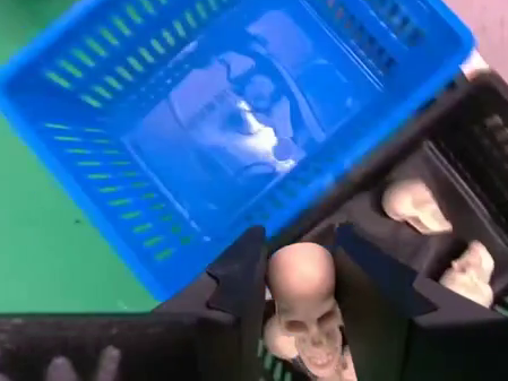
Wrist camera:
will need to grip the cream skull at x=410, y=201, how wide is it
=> about 19 millimetres
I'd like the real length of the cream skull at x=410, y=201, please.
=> about 30 millimetres
